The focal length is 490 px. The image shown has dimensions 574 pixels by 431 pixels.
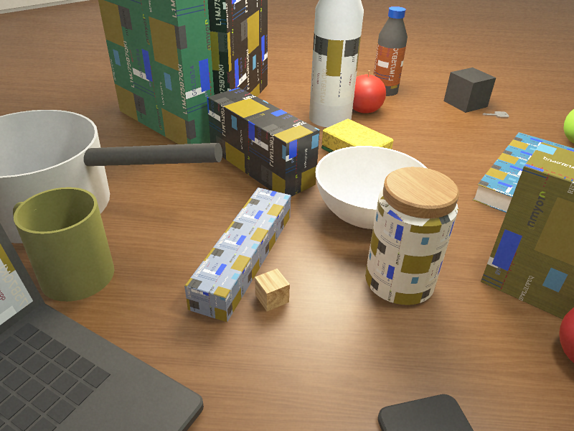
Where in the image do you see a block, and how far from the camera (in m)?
(469,89), 0.883 m

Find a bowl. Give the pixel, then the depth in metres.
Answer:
[358,180], 0.682 metres

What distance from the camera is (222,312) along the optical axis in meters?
0.488

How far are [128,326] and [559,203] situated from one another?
434 mm

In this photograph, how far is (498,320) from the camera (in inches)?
19.98

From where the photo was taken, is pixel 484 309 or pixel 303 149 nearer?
pixel 484 309

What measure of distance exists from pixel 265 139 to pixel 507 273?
0.336 m

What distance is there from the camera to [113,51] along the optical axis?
79.6 cm

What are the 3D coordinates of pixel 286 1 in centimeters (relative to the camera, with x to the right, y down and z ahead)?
(-0.1, -66.8, 151.7)

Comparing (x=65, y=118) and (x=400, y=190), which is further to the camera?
(x=65, y=118)

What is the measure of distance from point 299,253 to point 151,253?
175 mm

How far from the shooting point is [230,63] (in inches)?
30.70

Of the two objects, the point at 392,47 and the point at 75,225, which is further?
the point at 392,47

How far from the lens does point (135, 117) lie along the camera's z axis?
844 millimetres

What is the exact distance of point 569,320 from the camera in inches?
17.78

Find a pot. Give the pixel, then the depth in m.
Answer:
(62, 142), 0.685 m

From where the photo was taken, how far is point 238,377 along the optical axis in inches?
17.51

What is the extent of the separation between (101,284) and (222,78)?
410 millimetres

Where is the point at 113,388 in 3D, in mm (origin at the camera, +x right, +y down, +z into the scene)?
(-150, 149, 419)

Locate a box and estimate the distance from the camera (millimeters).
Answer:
[264,141], 650 millimeters

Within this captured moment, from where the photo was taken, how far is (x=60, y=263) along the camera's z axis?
48.1 centimetres
